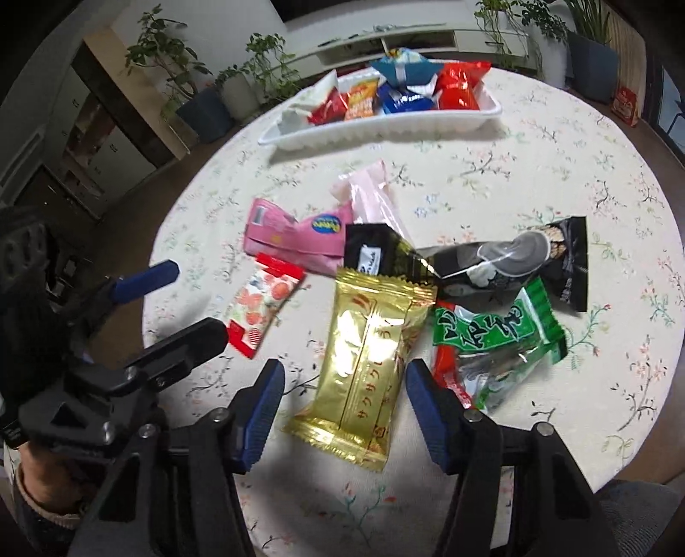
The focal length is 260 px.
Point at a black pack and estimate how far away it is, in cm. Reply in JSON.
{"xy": [514, 262], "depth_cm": 9.6}
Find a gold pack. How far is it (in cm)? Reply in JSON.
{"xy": [368, 364], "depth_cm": 10.7}
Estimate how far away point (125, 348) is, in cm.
115.1
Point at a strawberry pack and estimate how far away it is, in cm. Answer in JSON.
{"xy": [266, 304], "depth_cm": 16.2}
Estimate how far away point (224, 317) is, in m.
0.178
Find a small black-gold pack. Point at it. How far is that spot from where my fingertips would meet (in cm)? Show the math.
Where the fingertips would meet: pixel (346, 369), depth ≈ 12.9 cm
Small black-gold pack: pixel (377, 253), depth ≈ 12.5 cm
Forward = object depth - fingertip depth = 12.5 - 12.9 = -0.4 cm
Right of the fingertips ≈ 1.5 cm
Down from the fingertips ≈ -5.8 cm
Distance = √(forward² + right² + down²) = √((-0.4)² + 1.5² + (-5.8)²) = 6.0 cm
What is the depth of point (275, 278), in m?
0.167
